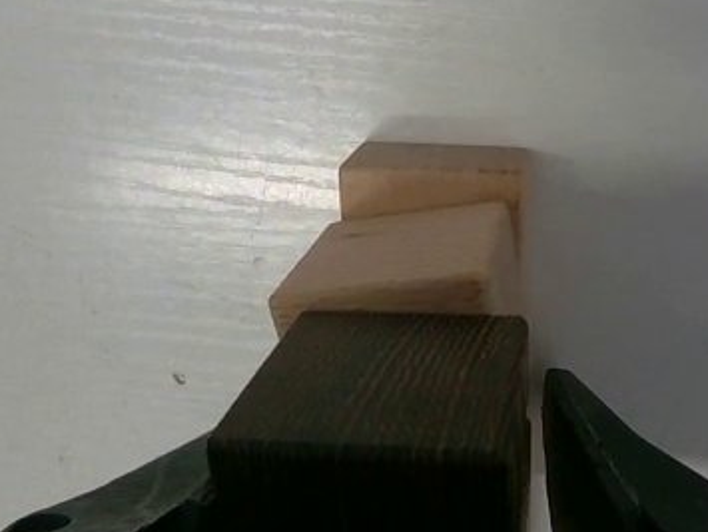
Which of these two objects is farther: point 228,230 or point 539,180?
point 228,230

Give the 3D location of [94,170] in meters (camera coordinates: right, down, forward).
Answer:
(-0.048, -0.018, 0.154)

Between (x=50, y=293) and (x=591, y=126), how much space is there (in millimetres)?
113

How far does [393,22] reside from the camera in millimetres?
128

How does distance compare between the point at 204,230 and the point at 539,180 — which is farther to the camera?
the point at 204,230

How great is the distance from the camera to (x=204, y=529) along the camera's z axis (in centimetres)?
8.4

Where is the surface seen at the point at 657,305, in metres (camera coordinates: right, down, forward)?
(0.054, 0.007, 0.135)

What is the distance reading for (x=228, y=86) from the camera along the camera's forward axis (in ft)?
0.461

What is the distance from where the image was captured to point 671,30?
0.117 m

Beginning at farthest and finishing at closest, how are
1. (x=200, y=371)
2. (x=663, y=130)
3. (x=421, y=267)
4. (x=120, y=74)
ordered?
(x=200, y=371) → (x=120, y=74) → (x=663, y=130) → (x=421, y=267)

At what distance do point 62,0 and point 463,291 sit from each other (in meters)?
0.091

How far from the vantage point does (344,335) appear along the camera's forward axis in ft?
0.316

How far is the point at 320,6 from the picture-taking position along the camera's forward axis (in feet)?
0.429

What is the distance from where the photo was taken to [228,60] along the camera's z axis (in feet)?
0.455

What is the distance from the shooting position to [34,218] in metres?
0.162

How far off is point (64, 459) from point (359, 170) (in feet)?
0.356

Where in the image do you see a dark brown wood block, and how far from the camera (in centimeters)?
[385, 477], 7.6 centimeters

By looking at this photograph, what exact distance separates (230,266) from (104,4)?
5.0 cm
